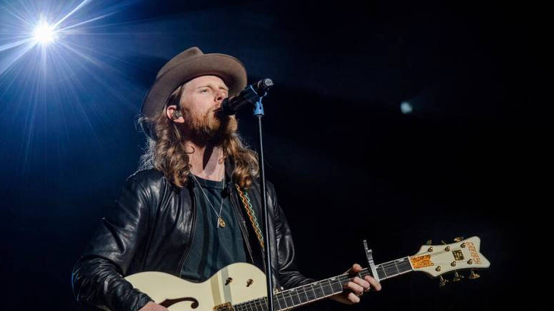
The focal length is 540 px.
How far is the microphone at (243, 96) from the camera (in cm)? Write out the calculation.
Opposite edges: (219, 113), (273, 82)
Actual size across the view: about 27.8 cm
Size in pixels = sqrt((273 - 219)^2 + (113 - 82)^2) = 62 px
Distance = focal length * actual size / size in pixels = 540 * 27.8 / 62 = 242.1 cm
